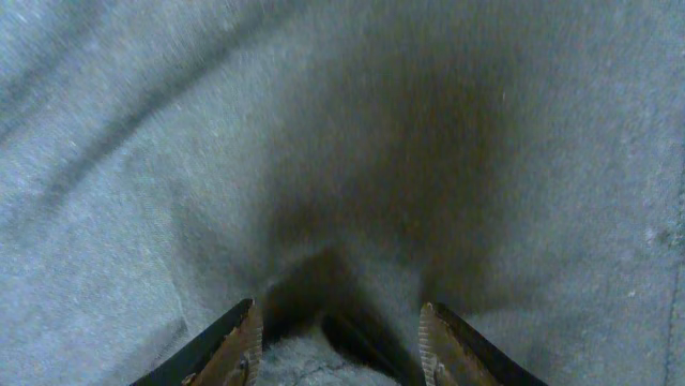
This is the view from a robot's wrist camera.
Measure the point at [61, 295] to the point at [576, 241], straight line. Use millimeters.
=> 174mm.
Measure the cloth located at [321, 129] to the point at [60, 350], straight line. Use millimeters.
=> 136mm.
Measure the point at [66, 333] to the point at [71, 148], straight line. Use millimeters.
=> 73mm.
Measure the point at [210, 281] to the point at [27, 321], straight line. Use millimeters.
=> 82mm.
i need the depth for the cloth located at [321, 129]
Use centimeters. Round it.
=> 10cm.
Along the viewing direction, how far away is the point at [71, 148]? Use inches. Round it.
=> 4in.
